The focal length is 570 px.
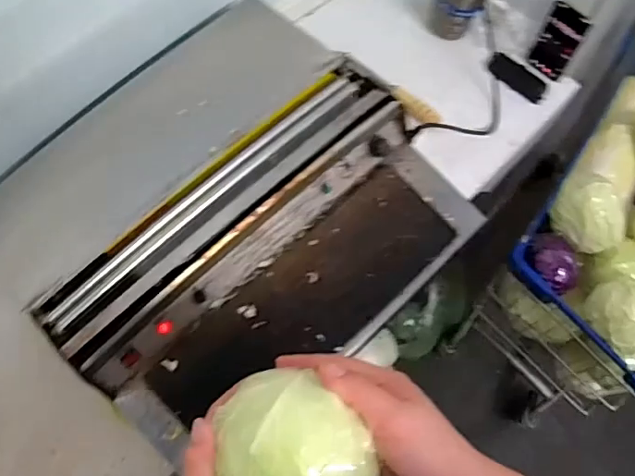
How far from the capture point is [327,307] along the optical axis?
638mm

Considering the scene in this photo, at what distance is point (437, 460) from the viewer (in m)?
0.327

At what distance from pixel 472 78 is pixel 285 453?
77.2 centimetres

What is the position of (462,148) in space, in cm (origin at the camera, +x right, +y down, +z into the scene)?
(22.9, -14.2, 87.2)

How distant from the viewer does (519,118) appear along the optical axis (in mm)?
885

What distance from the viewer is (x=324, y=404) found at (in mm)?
342

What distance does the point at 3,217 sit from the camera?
701 mm

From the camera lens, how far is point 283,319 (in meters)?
0.625

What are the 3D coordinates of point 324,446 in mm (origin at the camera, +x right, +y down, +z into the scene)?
(5, 123, 321)

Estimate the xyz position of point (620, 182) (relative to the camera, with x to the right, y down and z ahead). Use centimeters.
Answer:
(51.3, -10.1, 86.6)

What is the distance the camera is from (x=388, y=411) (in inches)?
13.58

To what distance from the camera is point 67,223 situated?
0.708m

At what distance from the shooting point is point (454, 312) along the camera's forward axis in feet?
4.587
